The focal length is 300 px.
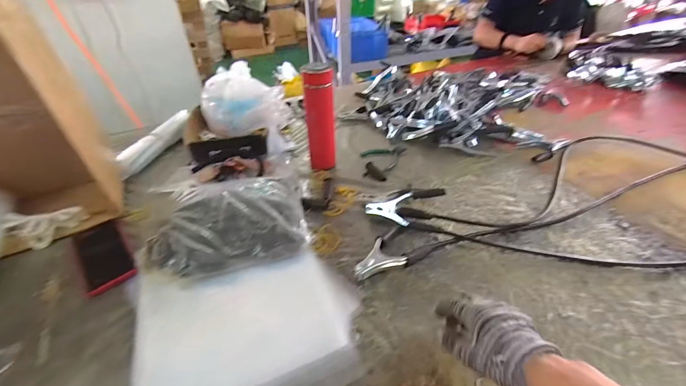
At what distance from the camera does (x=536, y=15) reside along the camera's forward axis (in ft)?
4.662

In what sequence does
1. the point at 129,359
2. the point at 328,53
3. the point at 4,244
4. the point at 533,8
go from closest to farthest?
the point at 129,359
the point at 4,244
the point at 533,8
the point at 328,53

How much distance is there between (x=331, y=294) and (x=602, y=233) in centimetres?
51.8

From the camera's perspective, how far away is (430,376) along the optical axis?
1.230 ft

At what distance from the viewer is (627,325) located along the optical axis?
1.379ft

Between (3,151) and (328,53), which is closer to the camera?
(3,151)

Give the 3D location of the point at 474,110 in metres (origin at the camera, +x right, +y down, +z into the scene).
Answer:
(0.369, -0.232, 0.849)

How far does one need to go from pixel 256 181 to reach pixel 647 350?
0.647 metres

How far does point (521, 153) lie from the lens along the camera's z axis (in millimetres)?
766

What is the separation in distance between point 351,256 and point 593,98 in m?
1.169

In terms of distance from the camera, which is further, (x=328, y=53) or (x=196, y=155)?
(x=328, y=53)

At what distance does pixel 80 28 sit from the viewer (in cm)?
107.1

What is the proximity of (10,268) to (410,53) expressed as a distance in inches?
100.17

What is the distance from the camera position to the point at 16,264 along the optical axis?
506 mm

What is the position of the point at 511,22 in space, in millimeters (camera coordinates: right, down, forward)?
(798, -806, 1430)

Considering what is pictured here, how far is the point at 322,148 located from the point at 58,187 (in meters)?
0.578

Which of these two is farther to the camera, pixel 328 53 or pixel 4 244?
pixel 328 53

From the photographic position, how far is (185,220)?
51.4cm

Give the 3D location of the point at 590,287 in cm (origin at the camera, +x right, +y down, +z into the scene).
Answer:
(38.6, 14.8, 47.1)

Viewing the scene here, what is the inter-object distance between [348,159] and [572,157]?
56.0 centimetres

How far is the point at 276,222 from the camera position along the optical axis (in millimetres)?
507

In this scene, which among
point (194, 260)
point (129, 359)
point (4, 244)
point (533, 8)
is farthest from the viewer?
point (533, 8)

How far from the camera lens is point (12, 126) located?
0.585 meters
